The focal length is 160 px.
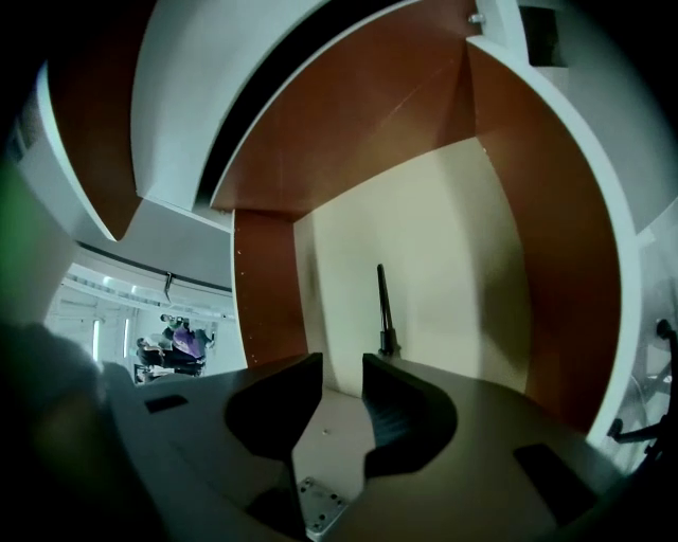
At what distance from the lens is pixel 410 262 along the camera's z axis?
0.416 feet

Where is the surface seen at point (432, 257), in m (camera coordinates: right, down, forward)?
(0.070, -0.013, 0.114)

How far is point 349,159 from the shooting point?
0.424ft

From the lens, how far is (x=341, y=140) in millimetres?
107

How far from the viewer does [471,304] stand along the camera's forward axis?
95mm

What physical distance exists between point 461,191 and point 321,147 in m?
0.117

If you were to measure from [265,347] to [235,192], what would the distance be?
18.2cm

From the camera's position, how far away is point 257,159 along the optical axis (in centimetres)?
11.0

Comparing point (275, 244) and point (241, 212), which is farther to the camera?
point (275, 244)

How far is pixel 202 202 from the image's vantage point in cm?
14.4

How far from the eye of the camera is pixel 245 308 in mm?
173

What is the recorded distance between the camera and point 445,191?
4.13 inches

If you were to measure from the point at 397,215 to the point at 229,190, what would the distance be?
0.568 feet

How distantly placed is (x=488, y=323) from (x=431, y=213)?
0.093 m

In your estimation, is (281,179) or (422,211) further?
(281,179)

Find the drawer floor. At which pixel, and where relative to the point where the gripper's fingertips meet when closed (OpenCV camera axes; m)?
(446, 254), offset (0.085, -0.068, 0.000)

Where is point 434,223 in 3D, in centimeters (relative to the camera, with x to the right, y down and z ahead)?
(7.3, -4.0, 11.2)

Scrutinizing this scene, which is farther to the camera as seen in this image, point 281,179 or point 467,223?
point 281,179
